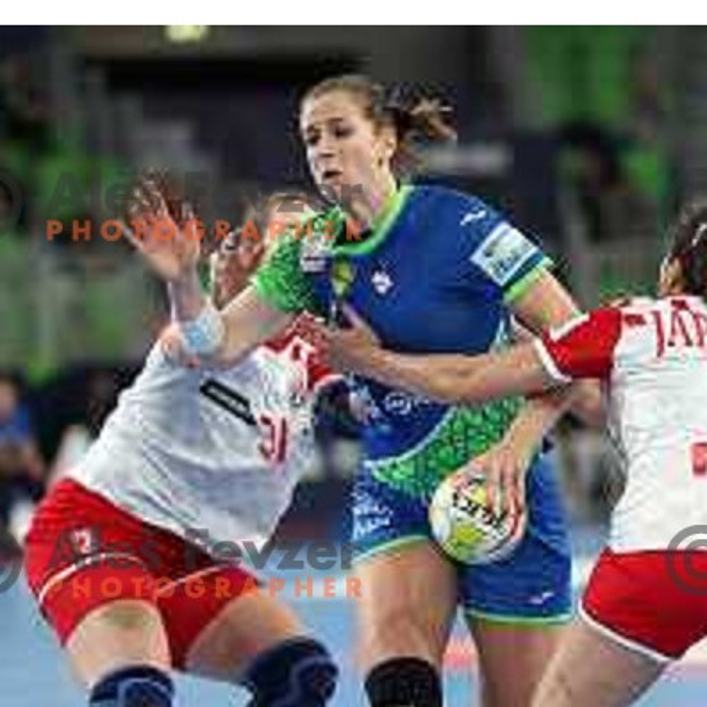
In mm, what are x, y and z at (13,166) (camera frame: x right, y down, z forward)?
(-2820, -1547, 22531)

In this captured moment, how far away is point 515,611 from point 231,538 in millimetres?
932

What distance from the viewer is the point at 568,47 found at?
24.2 meters

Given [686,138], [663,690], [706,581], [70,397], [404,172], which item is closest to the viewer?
[706,581]

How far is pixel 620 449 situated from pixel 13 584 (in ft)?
34.9

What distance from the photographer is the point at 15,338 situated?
19.1 m

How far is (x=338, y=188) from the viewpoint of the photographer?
7079 mm

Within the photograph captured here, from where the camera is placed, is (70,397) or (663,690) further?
(70,397)

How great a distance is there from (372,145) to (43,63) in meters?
16.6

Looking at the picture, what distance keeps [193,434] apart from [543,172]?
14017 millimetres

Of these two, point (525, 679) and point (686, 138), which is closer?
point (525, 679)

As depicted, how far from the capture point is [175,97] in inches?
984

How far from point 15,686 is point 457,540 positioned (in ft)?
15.1

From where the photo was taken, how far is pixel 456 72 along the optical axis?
84.0ft

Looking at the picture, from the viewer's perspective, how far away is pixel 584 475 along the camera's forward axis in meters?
19.9

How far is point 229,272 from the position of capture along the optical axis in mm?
7634

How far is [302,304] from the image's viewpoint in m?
7.22

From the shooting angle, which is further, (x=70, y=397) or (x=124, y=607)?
(x=70, y=397)

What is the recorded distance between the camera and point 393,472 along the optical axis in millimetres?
7127

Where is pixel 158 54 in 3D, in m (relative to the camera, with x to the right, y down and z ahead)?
(-1.87, -2.86, 25.97)

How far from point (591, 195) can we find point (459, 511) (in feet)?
48.8

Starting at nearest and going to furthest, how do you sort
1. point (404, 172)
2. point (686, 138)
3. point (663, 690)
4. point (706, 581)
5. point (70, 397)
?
point (706, 581), point (404, 172), point (663, 690), point (70, 397), point (686, 138)

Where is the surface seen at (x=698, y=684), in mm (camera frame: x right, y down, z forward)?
(1377, 1320, 10824)
